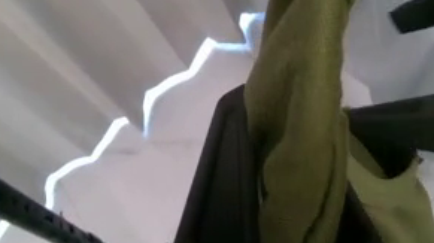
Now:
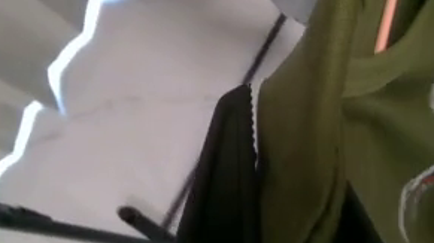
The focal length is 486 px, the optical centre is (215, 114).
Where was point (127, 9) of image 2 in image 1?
[235, 61]
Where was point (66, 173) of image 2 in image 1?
[129, 192]
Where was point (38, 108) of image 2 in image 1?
[124, 123]
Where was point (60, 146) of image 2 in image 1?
[132, 165]
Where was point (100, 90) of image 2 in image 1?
[185, 127]
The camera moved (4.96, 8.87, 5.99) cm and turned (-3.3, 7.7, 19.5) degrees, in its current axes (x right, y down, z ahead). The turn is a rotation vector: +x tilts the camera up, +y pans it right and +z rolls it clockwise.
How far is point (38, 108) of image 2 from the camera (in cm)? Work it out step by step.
Same point in image 1: (124, 123)
Lens distortion: small
Without the rotation = (124, 123) rotated by (3.3, -7.7, -19.5) degrees = (59, 137)
Parallax in y = 137 − 108 = 29 px
Pixels from centre = 137 − 114 = 23 px
Depth = (focal length × move down − pixels from centre × move ahead) ÷ parallax = (486 × 8.87 − 23 × 5.99) ÷ 29 = (4310.82 − 137.77) ÷ 29 = 4173.05 ÷ 29 = 143.9 cm
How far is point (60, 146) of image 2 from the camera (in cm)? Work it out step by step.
Same point in image 1: (132, 165)
Lens distortion: small
Without the rotation = (132, 165) rotated by (3.3, -7.7, -19.5) degrees = (83, 175)
Parallax in y = 175 − 146 = 29 px
Pixels from centre = 175 − 114 = 61 px
Depth = (focal length × move down − pixels from centre × move ahead) ÷ parallax = (486 × 8.87 − 61 × 5.99) ÷ 29 = (4310.82 − 365.39) ÷ 29 = 3945.43 ÷ 29 = 136.0 cm
